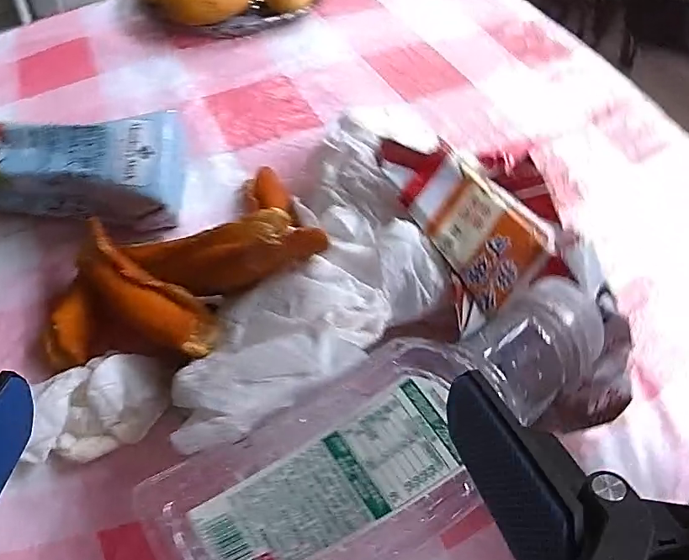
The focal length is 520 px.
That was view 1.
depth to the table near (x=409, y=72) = 31.3cm
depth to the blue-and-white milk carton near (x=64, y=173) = 20.3cm
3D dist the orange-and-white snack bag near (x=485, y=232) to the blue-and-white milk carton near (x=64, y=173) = 18.3cm
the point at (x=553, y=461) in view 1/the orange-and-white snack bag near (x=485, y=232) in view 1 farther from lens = The orange-and-white snack bag near (x=485, y=232) in view 1
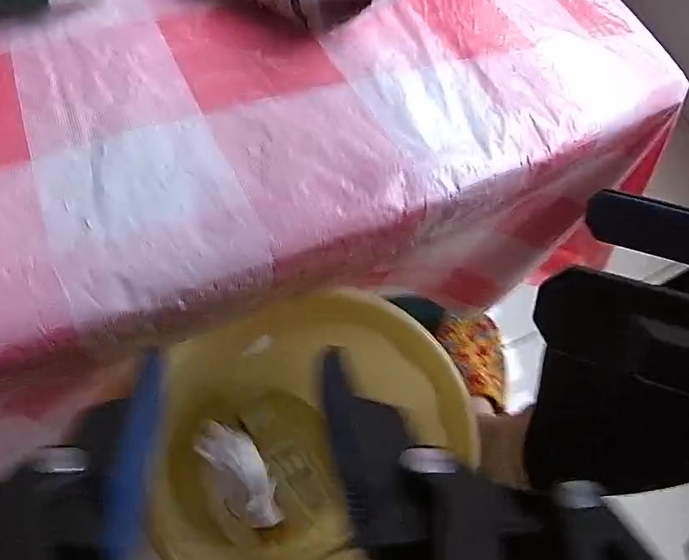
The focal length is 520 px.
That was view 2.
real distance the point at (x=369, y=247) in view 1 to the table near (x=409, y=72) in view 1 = 16.5cm
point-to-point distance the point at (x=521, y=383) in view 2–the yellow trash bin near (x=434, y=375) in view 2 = 39.2cm
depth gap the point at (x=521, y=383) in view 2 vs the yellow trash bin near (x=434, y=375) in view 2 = 33.5cm
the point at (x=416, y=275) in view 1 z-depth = 20.4cm
